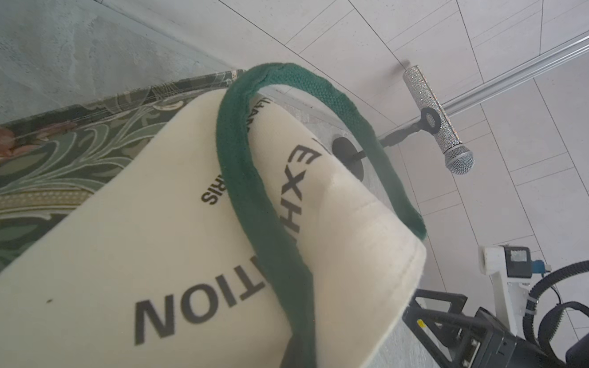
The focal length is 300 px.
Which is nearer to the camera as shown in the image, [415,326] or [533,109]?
[415,326]

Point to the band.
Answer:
[237,153]

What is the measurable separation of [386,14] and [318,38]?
0.389 feet

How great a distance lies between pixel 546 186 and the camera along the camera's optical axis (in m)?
0.68

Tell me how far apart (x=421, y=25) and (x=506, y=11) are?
0.17 metres

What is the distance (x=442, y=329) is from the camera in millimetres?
311

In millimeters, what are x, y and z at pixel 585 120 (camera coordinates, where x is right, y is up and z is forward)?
(682, 138, 633)

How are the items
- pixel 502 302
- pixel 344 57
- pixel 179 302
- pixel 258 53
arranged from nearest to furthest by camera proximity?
pixel 179 302 < pixel 502 302 < pixel 258 53 < pixel 344 57

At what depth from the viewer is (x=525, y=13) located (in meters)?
0.53

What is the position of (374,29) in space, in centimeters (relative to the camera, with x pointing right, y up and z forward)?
(13.9, 24.9, 49.6)

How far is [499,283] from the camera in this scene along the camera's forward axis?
0.32 m

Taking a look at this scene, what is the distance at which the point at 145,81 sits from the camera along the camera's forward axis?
1.150 ft

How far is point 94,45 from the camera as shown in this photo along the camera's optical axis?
318mm

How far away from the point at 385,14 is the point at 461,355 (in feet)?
1.51

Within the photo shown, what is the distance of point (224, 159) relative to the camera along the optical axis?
13.9cm

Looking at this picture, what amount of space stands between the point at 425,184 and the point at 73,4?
850mm

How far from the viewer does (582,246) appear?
2.082 feet

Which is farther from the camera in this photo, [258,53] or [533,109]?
[533,109]
